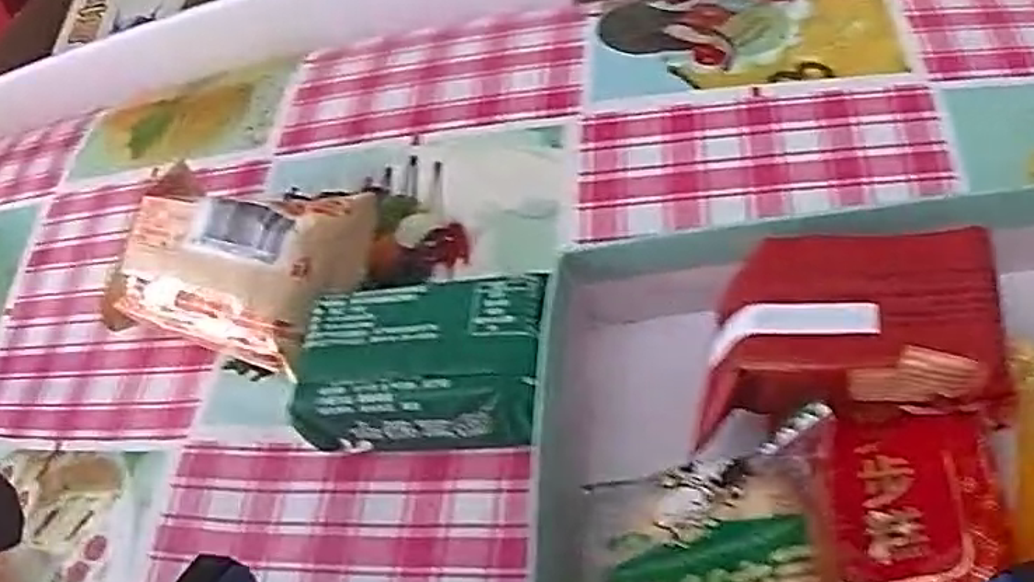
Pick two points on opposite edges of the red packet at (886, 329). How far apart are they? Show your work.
Real span ≈ 6.8 cm
Opposite edges: (714, 340), (1001, 322)
Span in pixels = √((1001 - 714)² + (340 - 322)²) = 288 px
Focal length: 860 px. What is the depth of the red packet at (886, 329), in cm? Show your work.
Depth = focal length × real span / span in pixels = 860 × 6.8 / 288 = 20.3 cm
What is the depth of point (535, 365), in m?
0.223
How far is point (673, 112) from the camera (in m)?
0.296
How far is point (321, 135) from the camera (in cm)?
32.3
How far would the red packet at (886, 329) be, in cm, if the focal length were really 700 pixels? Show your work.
Depth = focal length × real span / span in pixels = 700 × 6.8 / 288 = 16.5 cm
